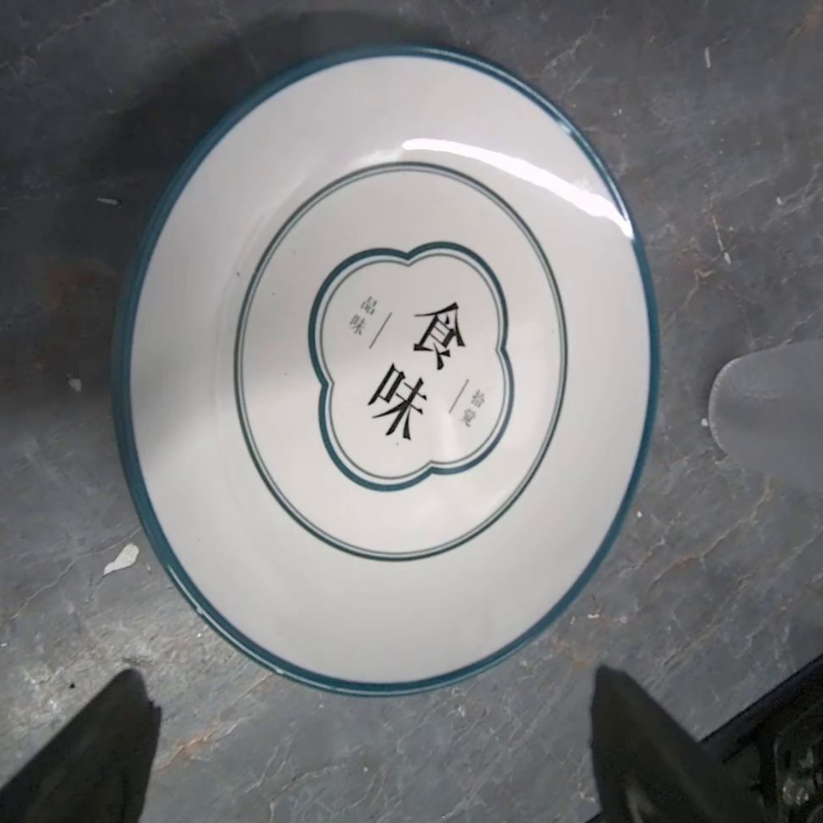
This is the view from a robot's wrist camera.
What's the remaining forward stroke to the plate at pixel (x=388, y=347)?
4.9 inches.
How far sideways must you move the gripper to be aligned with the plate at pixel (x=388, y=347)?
0.3 inches right.
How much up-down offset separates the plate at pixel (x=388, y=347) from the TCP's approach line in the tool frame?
0.1 inches up.
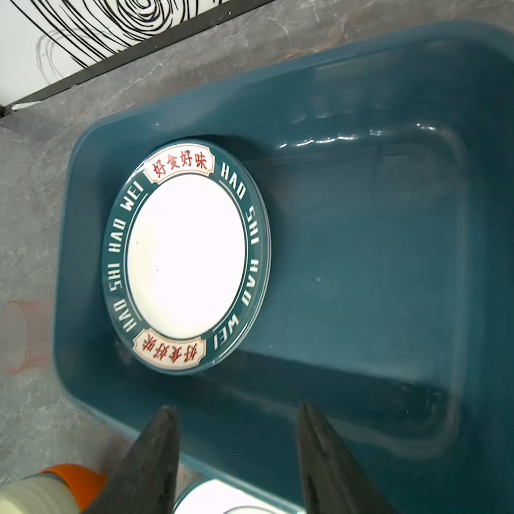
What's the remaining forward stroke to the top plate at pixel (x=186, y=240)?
7.8 inches.
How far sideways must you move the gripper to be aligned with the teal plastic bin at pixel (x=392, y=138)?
4.6 inches right.
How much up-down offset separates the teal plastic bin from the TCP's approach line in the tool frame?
2.6 inches up.
